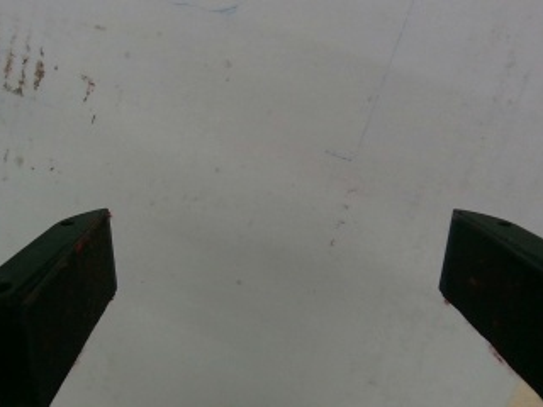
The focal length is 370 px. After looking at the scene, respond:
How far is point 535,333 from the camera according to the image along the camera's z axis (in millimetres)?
71

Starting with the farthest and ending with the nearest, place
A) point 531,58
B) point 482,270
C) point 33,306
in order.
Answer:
1. point 531,58
2. point 482,270
3. point 33,306

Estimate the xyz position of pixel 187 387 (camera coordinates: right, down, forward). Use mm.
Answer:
(-55, 121, 238)

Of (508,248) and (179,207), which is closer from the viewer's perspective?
(508,248)

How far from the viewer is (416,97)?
0.202m

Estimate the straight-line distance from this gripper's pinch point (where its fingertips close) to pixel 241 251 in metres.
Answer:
0.114

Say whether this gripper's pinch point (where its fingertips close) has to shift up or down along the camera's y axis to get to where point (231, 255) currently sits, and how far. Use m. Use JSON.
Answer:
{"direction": "down", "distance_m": 0.025}

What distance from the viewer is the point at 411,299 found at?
0.216 metres

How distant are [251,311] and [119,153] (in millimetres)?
127

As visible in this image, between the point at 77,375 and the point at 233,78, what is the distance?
0.740 ft

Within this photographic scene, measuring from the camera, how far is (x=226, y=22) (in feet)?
0.678

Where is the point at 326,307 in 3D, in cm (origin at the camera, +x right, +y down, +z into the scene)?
(3.2, 6.2, 22.2)

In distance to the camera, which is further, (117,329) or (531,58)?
(117,329)

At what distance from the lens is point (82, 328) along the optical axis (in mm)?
76

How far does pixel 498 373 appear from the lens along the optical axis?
0.217m

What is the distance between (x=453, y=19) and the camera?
0.196m

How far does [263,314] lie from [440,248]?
108mm

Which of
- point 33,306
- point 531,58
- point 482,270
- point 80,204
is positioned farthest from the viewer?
point 80,204

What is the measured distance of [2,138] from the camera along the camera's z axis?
0.751 ft

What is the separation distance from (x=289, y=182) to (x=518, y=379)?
16.8 centimetres

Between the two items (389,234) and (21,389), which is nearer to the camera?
(21,389)

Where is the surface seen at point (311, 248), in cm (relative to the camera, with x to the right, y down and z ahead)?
(2.3, 2.6, 21.8)

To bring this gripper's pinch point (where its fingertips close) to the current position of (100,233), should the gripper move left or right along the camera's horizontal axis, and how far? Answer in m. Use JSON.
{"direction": "left", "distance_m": 0.041}

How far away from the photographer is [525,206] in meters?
0.204

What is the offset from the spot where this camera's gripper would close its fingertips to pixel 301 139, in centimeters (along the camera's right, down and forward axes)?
(1.7, -4.2, 9.8)

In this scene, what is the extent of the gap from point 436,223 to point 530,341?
14.4cm

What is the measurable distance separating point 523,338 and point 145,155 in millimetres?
201
